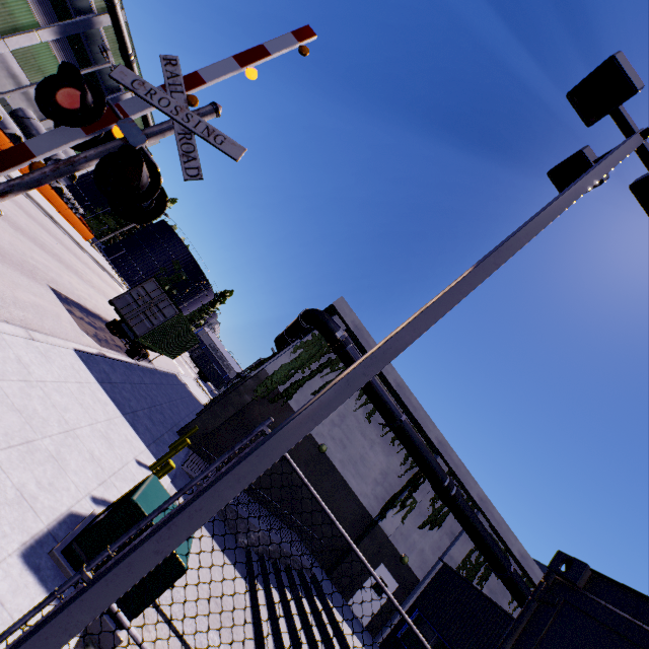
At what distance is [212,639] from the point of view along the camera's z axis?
20.8 feet

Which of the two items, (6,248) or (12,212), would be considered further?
(12,212)

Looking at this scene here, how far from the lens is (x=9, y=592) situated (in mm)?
3385

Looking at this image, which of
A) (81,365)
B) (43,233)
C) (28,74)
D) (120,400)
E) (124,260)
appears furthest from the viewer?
(124,260)

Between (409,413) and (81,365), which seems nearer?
(81,365)

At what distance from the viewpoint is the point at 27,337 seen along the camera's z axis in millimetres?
7664

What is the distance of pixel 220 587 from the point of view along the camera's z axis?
8.22 metres

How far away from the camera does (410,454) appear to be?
17.4 meters

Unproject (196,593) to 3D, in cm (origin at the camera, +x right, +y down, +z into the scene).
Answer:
(-274, 574, 692)

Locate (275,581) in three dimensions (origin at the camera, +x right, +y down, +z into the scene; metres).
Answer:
(-1.70, 8.87, 11.20)

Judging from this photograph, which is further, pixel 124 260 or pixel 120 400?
pixel 124 260

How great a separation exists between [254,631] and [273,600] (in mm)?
1484

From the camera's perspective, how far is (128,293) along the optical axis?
50.9ft

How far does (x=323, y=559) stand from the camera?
1628 cm

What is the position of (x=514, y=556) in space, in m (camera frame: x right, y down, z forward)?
(10.77, 13.12, 18.38)

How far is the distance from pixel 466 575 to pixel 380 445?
8515 millimetres

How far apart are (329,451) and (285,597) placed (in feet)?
24.4

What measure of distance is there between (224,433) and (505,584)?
17082 mm

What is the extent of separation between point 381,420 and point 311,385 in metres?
4.55

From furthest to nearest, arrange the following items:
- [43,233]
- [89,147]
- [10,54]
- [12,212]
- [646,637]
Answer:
[10,54] > [43,233] > [12,212] > [89,147] > [646,637]

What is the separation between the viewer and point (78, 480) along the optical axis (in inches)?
227

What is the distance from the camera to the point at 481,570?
1825cm

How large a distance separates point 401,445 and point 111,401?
14621 millimetres
